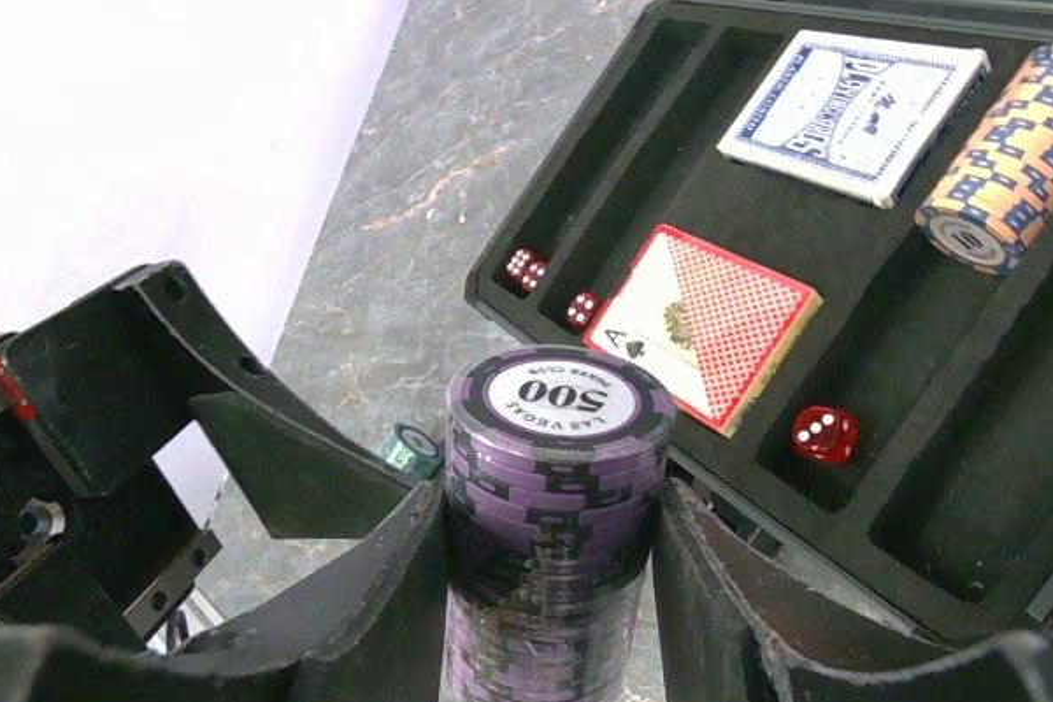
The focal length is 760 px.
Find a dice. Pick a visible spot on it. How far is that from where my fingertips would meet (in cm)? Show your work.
Where the fingertips would meet: pixel (553, 493), depth ≈ 15.0 cm
Dice: pixel (825, 430), depth ≈ 27.9 cm
Forward = object depth - fingertip depth = 27.9 - 15.0 = 12.9 cm
Right of the fingertips ≈ 9.9 cm
Down from the fingertips ≈ -0.8 cm
Total distance = √(forward² + right² + down²) = √(12.9² + 9.9² + (-0.8)²) = 16.3 cm
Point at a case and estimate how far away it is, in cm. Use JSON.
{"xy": [1038, 413], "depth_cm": 25.3}
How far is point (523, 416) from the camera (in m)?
0.13
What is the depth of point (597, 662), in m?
0.14
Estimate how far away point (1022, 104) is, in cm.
25.1
